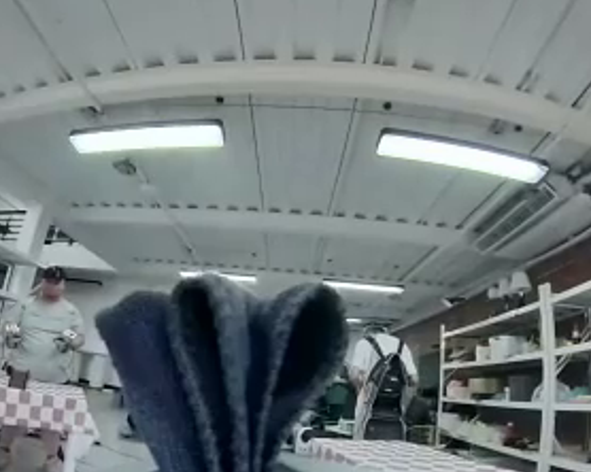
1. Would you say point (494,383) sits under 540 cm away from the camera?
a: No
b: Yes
b
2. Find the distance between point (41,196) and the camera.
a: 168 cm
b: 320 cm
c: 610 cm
b
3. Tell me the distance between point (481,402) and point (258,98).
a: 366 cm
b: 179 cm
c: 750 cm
a
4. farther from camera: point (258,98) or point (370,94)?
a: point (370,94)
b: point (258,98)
b
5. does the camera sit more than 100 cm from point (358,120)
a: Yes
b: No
a
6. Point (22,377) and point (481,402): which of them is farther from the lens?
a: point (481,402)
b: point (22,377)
a
